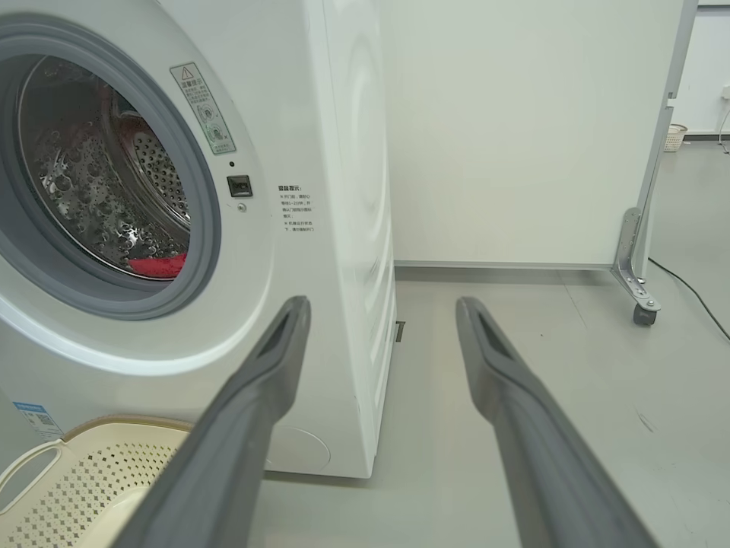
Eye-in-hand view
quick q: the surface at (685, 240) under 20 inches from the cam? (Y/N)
N
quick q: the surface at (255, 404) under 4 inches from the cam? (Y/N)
Y
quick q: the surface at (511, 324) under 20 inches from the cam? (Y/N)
N
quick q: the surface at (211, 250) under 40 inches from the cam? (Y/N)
Y
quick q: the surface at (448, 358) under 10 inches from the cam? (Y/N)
N
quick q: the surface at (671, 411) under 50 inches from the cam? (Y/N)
Y
